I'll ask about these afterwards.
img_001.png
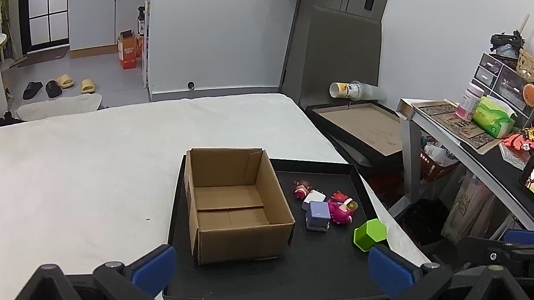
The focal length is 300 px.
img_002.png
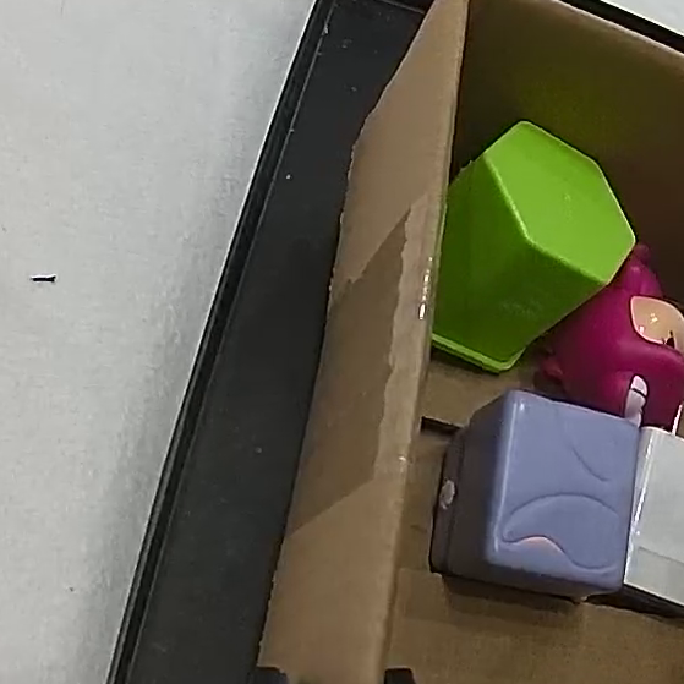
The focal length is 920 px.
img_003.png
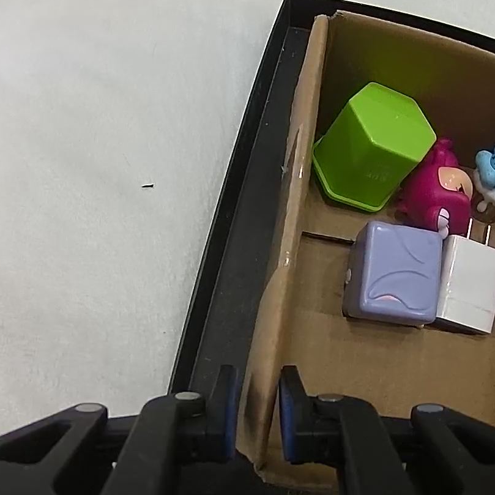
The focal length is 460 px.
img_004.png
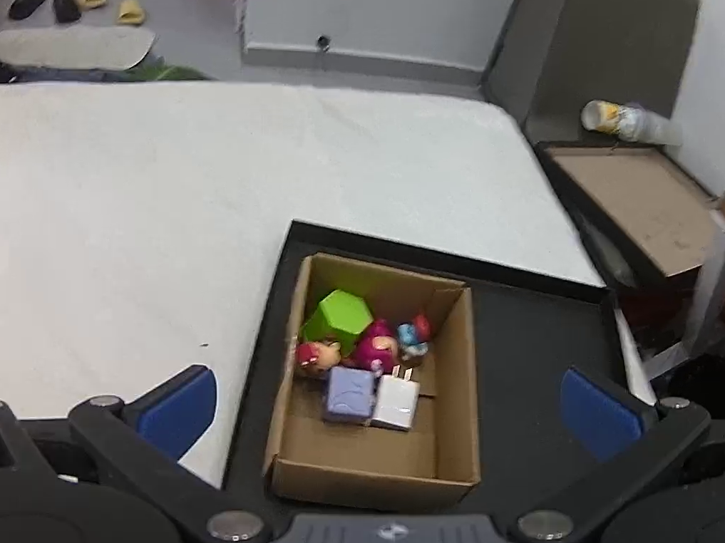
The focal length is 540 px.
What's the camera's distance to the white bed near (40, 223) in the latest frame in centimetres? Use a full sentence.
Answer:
Relative to the camera, the white bed near (40, 223) in the latest frame sits at a depth of 54.1 cm.
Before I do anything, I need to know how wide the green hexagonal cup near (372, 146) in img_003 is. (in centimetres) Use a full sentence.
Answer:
A grasp on the green hexagonal cup near (372, 146) in img_003 requires a jaw opening of about 4.6 cm.
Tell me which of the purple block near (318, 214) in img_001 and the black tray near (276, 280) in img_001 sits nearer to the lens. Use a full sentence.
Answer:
Measured from the camera, the closer of the purple block near (318, 214) in img_001 and the black tray near (276, 280) in img_001 is the black tray.
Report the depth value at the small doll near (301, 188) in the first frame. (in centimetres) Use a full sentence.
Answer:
The estimated depth of the small doll near (301, 188) in the first frame from the camera is 63.9 cm.
